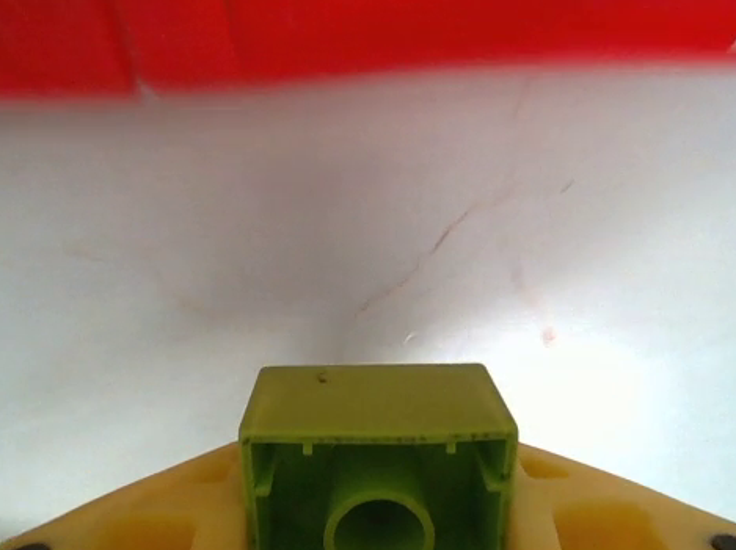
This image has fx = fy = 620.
Given point column 94, row 207 and point column 264, row 484, the farther one from the lens is point column 94, row 207.
Of the two, point column 300, row 403 and point column 76, row 323, the farther is point column 76, row 323.
In this image, the depth of point column 462, row 461 is roughly 79 mm.
Point column 664, row 361 has a depth from the camera of 151 mm.
Between point column 664, row 361 and point column 264, row 484, the distance is 114 mm.
Along the camera's viewing axis, point column 397, row 206 is 138 mm out.
